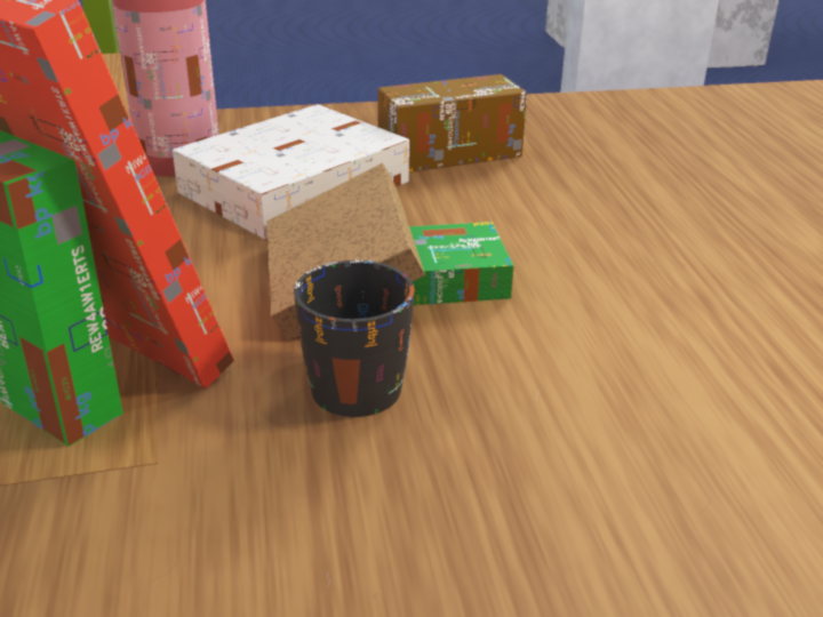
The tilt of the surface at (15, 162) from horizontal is 0 degrees.
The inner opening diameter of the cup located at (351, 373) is 0.052m.
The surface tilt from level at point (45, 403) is 90 degrees.
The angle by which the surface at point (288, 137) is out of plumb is 90 degrees.
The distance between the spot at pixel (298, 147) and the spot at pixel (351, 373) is 0.265m.
